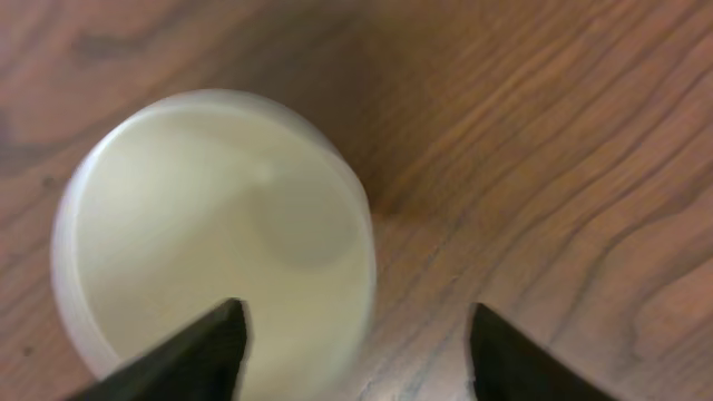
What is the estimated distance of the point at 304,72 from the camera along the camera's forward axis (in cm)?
17.0

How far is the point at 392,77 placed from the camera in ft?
0.538

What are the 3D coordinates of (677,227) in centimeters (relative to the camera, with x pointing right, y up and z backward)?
(13.2, -1.2, -14.5)

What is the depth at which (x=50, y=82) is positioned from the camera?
191 mm

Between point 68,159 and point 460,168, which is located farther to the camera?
point 68,159

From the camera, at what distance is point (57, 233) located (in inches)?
7.33

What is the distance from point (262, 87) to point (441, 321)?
5.34 inches

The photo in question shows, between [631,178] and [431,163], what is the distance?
8.2cm

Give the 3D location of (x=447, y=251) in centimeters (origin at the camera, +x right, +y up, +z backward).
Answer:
(4.1, -2.3, -15.8)

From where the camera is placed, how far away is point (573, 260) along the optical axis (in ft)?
0.493

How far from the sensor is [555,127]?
15.3 centimetres

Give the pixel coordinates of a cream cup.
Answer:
(212, 233)

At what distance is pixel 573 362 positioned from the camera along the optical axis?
0.149 metres

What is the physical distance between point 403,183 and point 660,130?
107mm

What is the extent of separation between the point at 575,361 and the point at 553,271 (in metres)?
0.038

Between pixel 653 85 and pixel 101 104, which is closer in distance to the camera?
pixel 653 85

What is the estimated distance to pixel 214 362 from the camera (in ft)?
0.247
